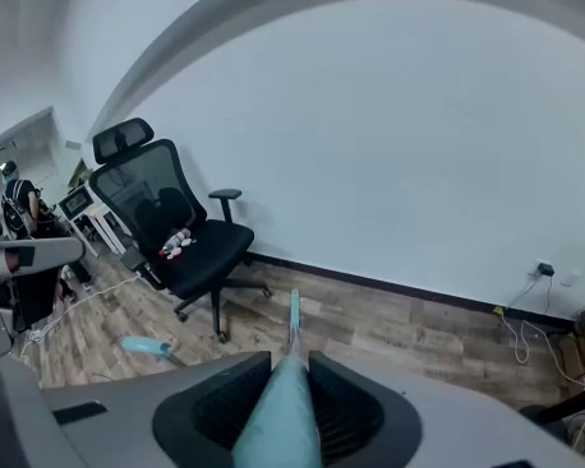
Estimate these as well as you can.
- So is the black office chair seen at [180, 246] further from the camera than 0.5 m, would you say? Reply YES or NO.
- YES
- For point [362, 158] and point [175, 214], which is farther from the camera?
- point [175, 214]
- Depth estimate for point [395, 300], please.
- 0.986 m
